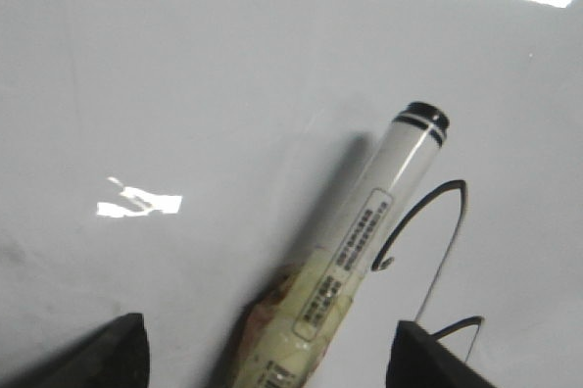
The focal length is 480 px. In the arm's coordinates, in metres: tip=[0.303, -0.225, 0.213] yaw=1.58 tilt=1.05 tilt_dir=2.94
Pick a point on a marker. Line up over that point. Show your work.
Marker: at (359, 244)
Where the gripper would land: (266, 355)
Error right in the picture ≈ 0.016 m
Error up in the picture ≈ 0.024 m
Picture right, in the arm's axes = (cos(yaw), sin(yaw)) = (cos(1.58), sin(1.58)) = (-0.009, 1.000)
Picture up, in the arm's axes = (-sin(yaw), cos(yaw)) = (-1.000, -0.009)
Move = error right * picture right + error up * picture up = 0.016 * (-0.009, 1.000) + 0.024 * (-1.000, -0.009) = (-0.024, 0.016) m
Goal = tip + move = (0.303, -0.225) + (-0.024, 0.016) = (0.279, -0.209) m
Length of the move = sqrt((-0.024)^2 + 0.016^2) = 0.029 m
Lined up before moving (within 0.02 m)? 0.029 >= 0.02, so no
